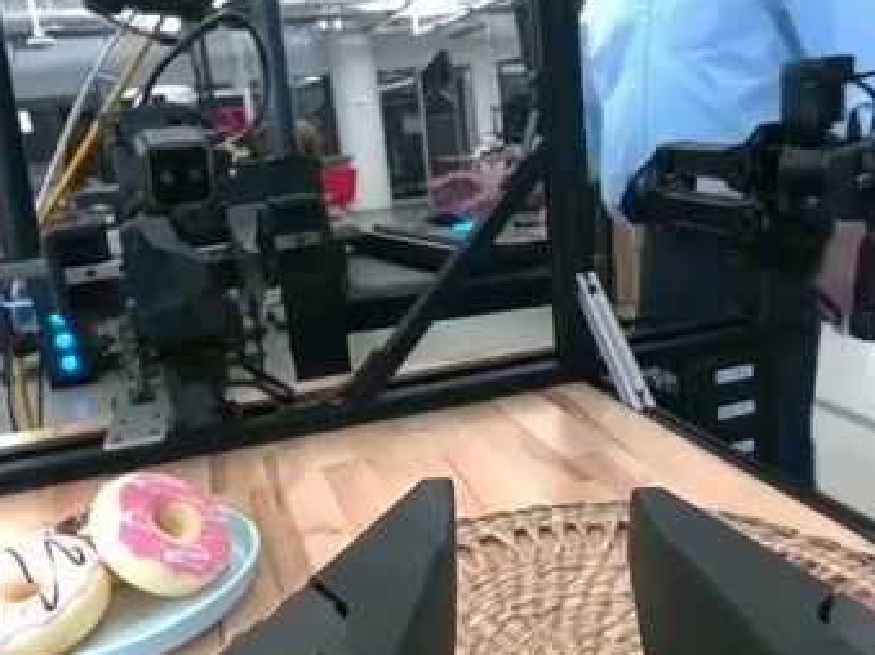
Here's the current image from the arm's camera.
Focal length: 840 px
> Find the distance between the pale drizzled donut located at (32, 596) and the camera. (Unit: m) Roughly is fine.
0.43 m
> Before grasping the pale drizzled donut located at (32, 596), what lateral and vertical alignment move is needed in m? Roughly is fine.
0.24 m left / 0.20 m down
